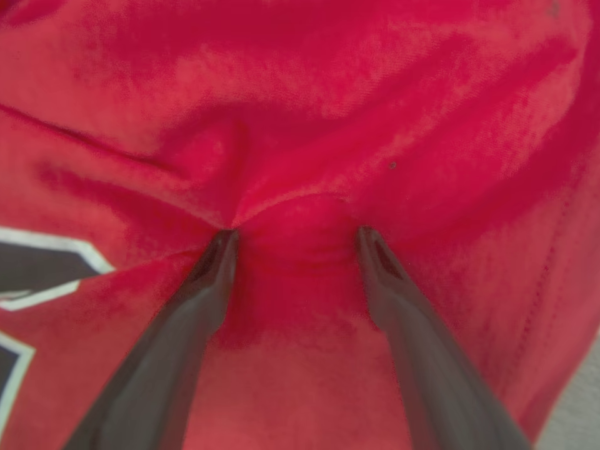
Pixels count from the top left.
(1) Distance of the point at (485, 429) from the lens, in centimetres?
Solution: about 4.8 cm
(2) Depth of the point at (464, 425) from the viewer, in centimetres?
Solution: about 5.0 cm
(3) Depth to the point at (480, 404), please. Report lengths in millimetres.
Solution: about 52 mm
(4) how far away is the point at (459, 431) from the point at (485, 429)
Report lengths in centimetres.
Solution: about 0.4 cm
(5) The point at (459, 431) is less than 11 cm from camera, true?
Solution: yes
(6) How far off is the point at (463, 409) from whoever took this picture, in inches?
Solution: about 2.1 in
